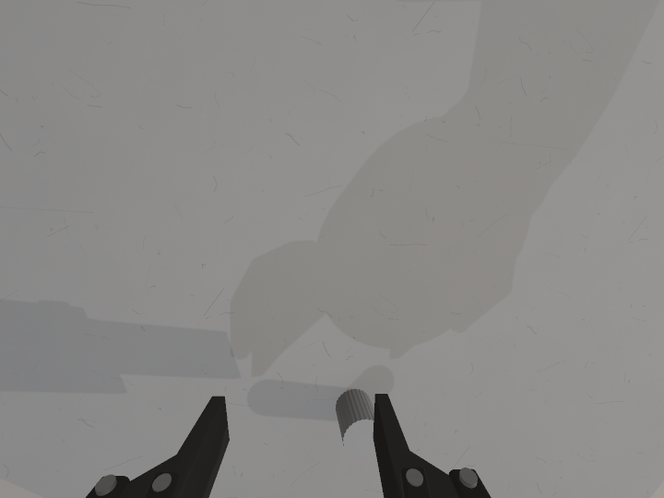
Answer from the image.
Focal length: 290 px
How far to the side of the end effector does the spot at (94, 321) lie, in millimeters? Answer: 92 millimeters left or so.
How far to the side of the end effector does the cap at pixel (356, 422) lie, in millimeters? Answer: 23 millimeters right or so.
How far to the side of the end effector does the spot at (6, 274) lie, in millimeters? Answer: 123 millimeters left or so.
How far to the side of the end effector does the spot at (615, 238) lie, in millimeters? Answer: 169 millimeters right or so.
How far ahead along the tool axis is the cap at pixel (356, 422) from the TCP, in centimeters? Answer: Estimated 0.8 centimeters.
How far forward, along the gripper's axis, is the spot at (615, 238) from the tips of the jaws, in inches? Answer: The spot at (615, 238) is 2.2 inches ahead.
